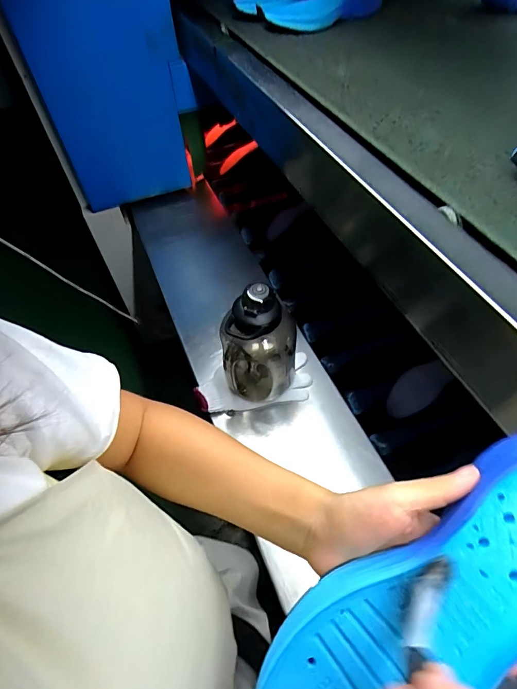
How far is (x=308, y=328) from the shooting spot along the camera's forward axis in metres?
0.902

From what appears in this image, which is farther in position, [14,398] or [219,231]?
[219,231]

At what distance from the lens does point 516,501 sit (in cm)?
23.7

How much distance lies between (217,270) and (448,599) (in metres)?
1.020

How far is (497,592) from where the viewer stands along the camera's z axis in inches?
9.08

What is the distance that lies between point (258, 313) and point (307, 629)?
422mm

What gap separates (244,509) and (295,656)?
0.091m

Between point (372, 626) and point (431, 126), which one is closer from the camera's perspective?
point (372, 626)

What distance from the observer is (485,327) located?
619mm

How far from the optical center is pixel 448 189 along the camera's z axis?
421 millimetres

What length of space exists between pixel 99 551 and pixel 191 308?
1072mm

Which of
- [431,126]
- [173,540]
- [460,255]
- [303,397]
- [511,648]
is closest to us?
[511,648]

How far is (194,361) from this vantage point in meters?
0.789

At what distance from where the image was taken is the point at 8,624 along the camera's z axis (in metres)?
0.148

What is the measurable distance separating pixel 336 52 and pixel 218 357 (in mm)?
579

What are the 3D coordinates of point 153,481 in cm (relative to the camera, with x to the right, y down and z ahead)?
(-8.7, 11.3, 33.1)

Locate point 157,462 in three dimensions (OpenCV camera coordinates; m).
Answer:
(-0.081, 0.096, 0.324)

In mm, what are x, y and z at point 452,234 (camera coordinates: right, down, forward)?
(180, -103, 372)

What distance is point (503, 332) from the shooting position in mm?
605

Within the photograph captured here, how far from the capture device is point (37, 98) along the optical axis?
0.932 metres

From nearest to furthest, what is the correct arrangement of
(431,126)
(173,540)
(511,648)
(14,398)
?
(14,398) → (511,648) → (173,540) → (431,126)

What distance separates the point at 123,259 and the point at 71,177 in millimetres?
267

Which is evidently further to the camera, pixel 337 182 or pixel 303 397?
pixel 337 182
